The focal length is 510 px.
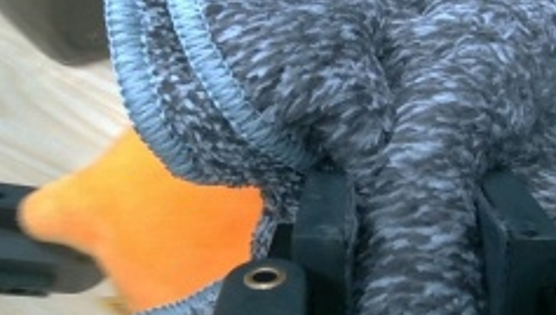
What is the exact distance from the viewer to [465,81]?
0.087 metres

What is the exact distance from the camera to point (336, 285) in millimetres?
73

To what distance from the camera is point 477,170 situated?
3.35 inches

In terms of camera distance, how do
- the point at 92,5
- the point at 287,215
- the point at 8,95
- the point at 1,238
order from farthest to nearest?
1. the point at 8,95
2. the point at 92,5
3. the point at 1,238
4. the point at 287,215

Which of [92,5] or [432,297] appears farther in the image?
[92,5]

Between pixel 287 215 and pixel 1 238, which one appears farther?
pixel 1 238

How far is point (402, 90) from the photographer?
0.298ft

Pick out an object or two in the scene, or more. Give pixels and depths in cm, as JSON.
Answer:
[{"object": "grey fuzzy cloth", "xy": [451, 57], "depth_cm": 9.0}]

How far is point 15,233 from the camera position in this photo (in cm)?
17.8

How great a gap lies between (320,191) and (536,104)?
45 mm

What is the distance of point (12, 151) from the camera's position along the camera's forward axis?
31.3 centimetres

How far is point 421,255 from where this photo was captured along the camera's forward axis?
7.8cm

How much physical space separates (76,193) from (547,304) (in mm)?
141

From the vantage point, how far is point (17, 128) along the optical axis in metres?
0.322

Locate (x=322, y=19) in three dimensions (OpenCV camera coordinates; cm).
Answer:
(0.8, -2.5, 9.1)

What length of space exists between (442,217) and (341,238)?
0.063ft

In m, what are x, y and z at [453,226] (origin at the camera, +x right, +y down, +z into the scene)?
(0.029, 0.011, 0.079)

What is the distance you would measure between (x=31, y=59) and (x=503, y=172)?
0.335m
